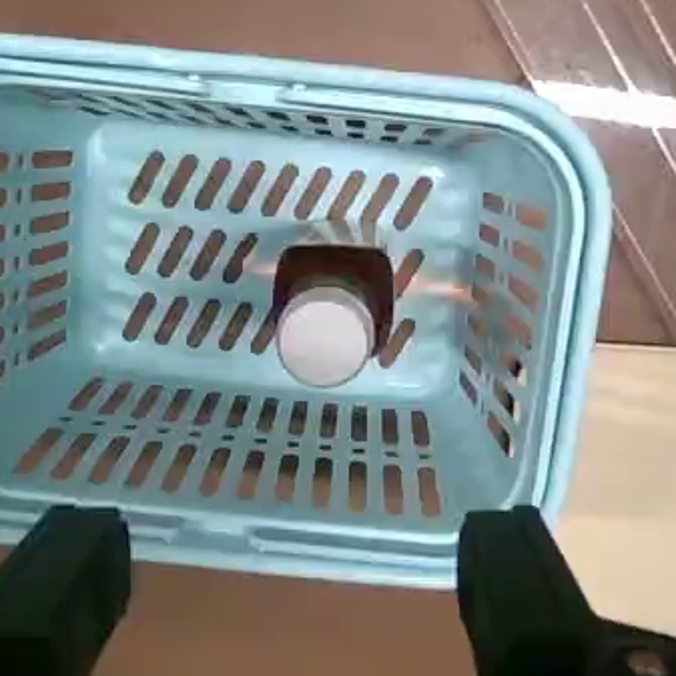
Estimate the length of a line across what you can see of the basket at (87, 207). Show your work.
Actual size ≈ 23.1 cm
Edge pixels: (199, 565), (252, 58)
Size in the image = √((252 − 199)² + (565 − 58)²) = 510 px
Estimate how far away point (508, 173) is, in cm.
41.5
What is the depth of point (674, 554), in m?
0.548
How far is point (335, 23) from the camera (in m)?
0.489
